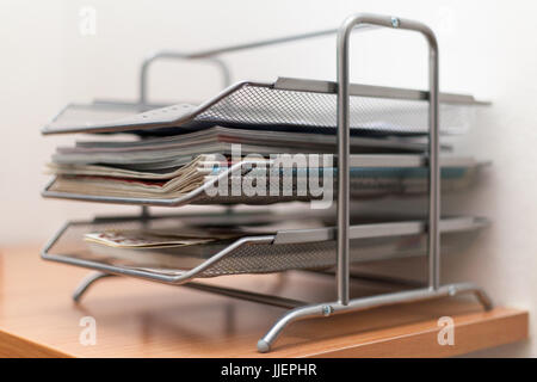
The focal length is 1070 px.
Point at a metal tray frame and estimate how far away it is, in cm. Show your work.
Pixel: (343, 196)
Endpoints: (267, 350), (414, 24)
Apparent size = √((414 - 267)² + (350 - 24)²) = 358 px
True size ≈ 30.3 cm
Distance = focal length · true size / apparent size = 1070 · 30.3 / 358 = 90.6 cm
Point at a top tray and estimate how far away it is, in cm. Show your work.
Pixel: (271, 110)
Endpoints: (42, 131), (486, 103)
Apparent size = √((486 - 42)² + (131 - 103)²) = 445 px
True size ≈ 38.5 cm
Distance = focal length · true size / apparent size = 1070 · 38.5 / 445 = 92.6 cm
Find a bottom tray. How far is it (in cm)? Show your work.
Pixel: (250, 245)
Endpoints: (42, 252), (486, 223)
Apparent size = √((486 - 42)² + (252 - 223)²) = 445 px
True size ≈ 38.6 cm
Distance = focal length · true size / apparent size = 1070 · 38.6 / 445 = 92.8 cm
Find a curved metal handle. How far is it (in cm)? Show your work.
Pixel: (346, 135)
Endpoints: (346, 302), (382, 16)
Apparent size = √((382 - 346)² + (302 - 16)²) = 288 px
True size ≈ 24.3 cm
Distance = focal length · true size / apparent size = 1070 · 24.3 / 288 = 90.3 cm
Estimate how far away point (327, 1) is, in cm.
123.5
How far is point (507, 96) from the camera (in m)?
1.051
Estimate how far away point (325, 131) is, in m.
0.981
